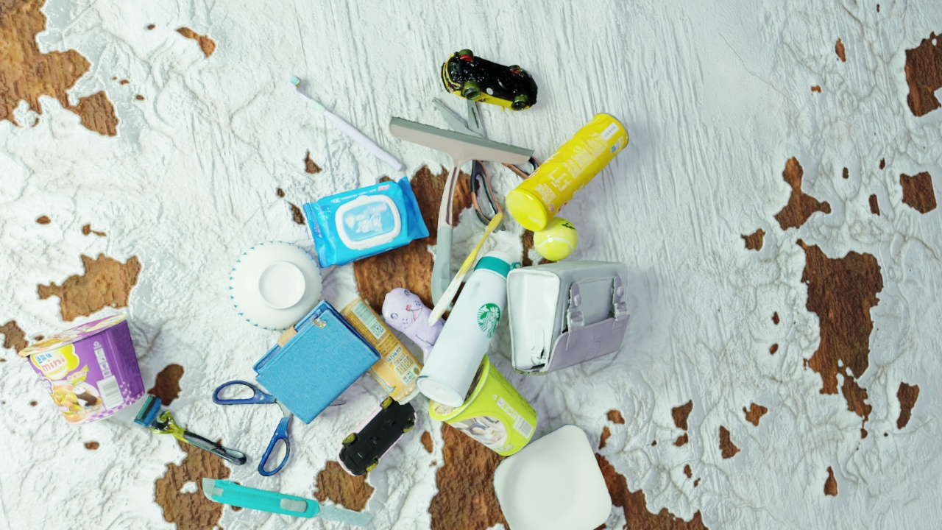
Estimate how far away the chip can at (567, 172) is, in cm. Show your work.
Edge pixels: (617, 119), (516, 220)
Physical span across the view: about 21.0 cm
Span in the image = sqrt((617 - 516)^2 + (220 - 119)^2) = 143 px
Focal length: about 680 px
Distance from the camera = focal length * physical span / span in the image = 680 * 21.0 / 143 = 99.9 cm
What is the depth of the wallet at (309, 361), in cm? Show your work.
Edge pixels: (276, 400), (352, 326)
Physical span across the view: about 13.3 cm
Span in the image = sqrt((352 - 276)^2 + (400 - 326)^2) = 106 px
Distance from the camera = focal length * physical span / span in the image = 680 * 13.3 / 106 = 85.3 cm
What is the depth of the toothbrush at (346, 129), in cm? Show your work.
Edge pixels: (289, 80), (400, 171)
Physical span across the view: about 19.5 cm
Span in the image = sqrt((400 - 289)^2 + (171 - 80)^2) = 144 px
Distance from the camera = focal length * physical span / span in the image = 680 * 19.5 / 144 = 92.1 cm
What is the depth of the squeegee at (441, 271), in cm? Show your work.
Edge pixels: (436, 127), (436, 304)
Physical span across the view: about 24.5 cm
Span in the image = 304 - 127 = 177 px
Distance from the camera = focal length * physical span / span in the image = 680 * 24.5 / 177 = 94.1 cm
